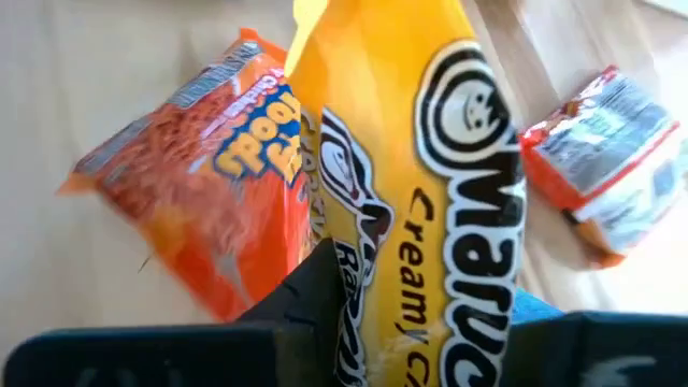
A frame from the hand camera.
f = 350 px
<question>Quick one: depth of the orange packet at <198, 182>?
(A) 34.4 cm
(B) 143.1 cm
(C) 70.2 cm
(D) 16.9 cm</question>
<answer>D</answer>
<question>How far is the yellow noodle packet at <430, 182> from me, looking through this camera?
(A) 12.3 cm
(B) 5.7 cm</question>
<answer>B</answer>
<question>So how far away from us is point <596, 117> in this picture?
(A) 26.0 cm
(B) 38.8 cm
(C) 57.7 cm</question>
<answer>A</answer>
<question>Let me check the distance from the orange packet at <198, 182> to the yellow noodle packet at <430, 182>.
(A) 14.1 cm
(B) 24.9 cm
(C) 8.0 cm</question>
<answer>A</answer>
